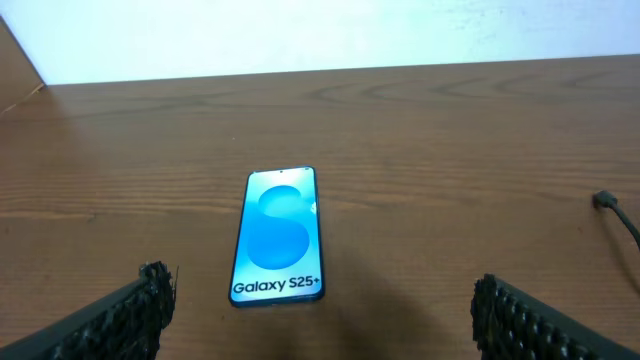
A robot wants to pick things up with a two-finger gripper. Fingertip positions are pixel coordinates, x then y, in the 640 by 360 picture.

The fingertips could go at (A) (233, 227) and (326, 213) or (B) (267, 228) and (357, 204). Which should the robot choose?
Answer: A

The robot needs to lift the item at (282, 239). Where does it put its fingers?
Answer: [[232, 233], [327, 224]]

